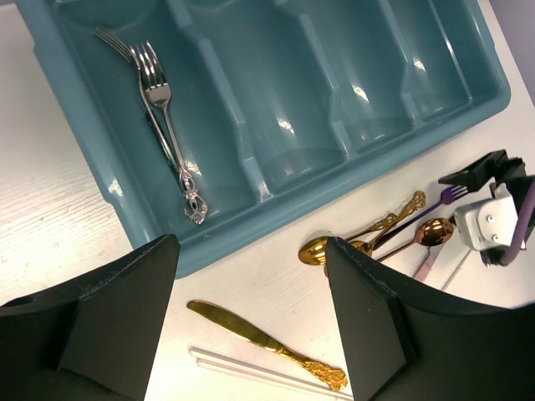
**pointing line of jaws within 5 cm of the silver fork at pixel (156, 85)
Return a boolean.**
false

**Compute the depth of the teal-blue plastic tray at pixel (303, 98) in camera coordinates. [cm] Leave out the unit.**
39.4

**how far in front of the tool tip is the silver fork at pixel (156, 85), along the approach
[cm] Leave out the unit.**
24.0

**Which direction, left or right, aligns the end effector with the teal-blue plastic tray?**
right

